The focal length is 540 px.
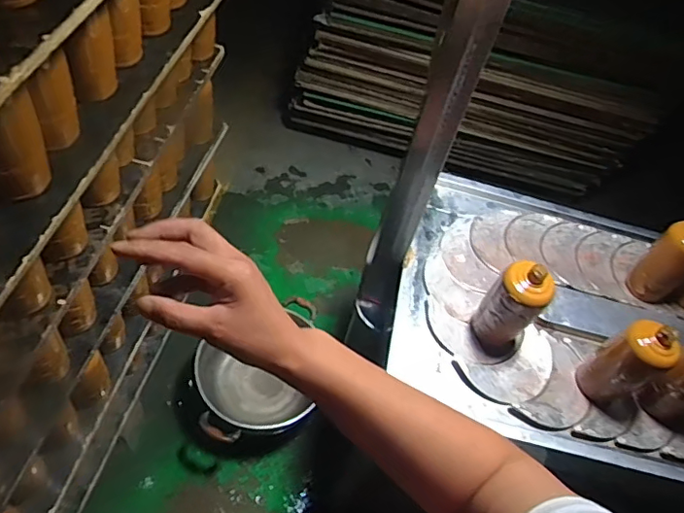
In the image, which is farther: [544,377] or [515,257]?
[515,257]

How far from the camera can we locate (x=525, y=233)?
109.9 cm

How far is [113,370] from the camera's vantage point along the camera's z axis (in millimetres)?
1130

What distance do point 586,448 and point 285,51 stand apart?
61.59 inches

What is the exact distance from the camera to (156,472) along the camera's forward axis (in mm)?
1322

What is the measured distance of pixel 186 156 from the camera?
1.222 metres

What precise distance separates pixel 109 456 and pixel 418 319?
82.3 cm

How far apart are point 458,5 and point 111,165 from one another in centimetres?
59.7

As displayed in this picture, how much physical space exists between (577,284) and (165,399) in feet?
3.312

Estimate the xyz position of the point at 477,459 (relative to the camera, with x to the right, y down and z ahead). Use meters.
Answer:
(0.104, 0.156, 0.415)

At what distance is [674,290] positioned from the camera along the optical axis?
1.024 m

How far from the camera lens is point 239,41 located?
76.55 inches

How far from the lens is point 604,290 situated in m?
1.046

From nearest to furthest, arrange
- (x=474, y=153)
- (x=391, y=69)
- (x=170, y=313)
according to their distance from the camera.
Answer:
(x=170, y=313)
(x=391, y=69)
(x=474, y=153)

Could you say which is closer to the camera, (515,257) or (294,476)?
(515,257)

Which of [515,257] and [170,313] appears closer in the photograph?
[170,313]

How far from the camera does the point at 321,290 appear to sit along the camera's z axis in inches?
67.76

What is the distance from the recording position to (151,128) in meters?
1.019

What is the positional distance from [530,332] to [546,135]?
1191mm

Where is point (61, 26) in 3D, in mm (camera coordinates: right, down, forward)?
(-277, -227, 547)

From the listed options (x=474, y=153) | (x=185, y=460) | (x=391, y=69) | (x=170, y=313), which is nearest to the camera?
(x=170, y=313)

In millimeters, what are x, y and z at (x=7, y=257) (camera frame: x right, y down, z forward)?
(-391, 2, 649)

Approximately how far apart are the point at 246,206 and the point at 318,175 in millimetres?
398
